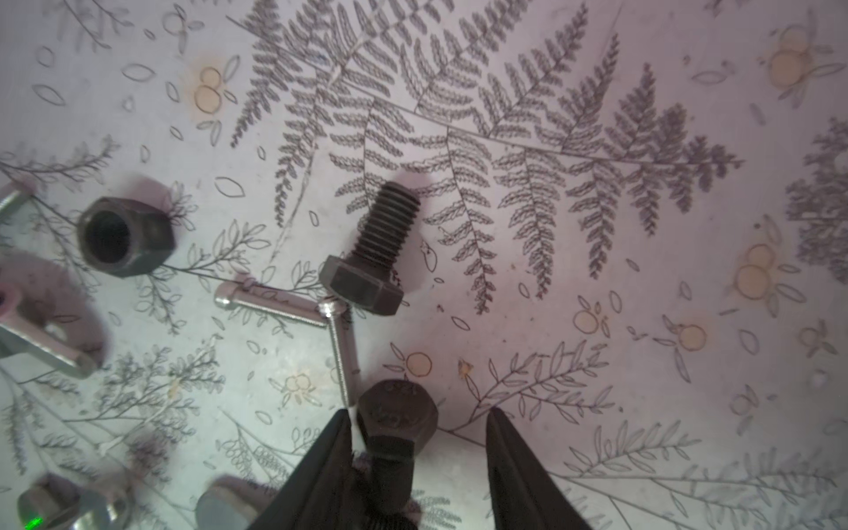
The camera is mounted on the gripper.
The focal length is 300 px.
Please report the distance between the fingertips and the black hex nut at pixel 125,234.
The gap is 11.4 centimetres.
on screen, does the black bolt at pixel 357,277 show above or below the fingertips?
In the frame, the black bolt at pixel 357,277 is above the fingertips.
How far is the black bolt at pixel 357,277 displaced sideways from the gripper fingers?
Approximately 1.7 centimetres left.
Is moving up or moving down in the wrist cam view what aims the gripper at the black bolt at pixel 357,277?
Move up in the image.
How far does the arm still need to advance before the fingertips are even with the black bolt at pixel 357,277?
I'd say 0.6 centimetres.
